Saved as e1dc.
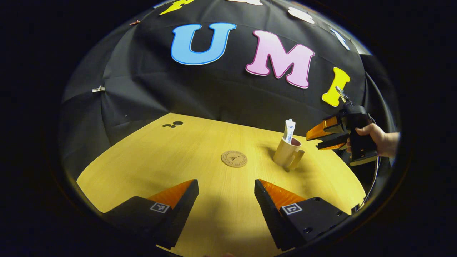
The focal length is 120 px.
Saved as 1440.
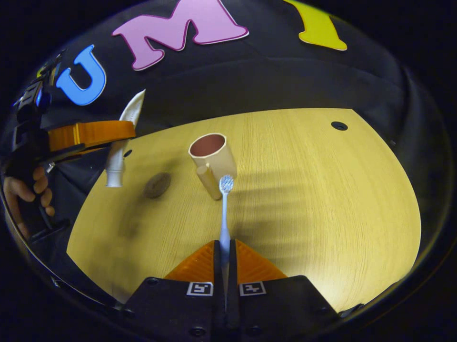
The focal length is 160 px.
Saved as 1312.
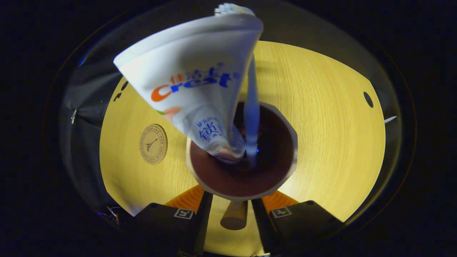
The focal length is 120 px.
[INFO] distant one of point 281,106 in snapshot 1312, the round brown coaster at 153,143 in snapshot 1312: the round brown coaster at 153,143 in snapshot 1312
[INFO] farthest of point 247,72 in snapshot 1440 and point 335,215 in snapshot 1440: point 247,72 in snapshot 1440
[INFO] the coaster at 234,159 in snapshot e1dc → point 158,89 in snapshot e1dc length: 59.5 cm
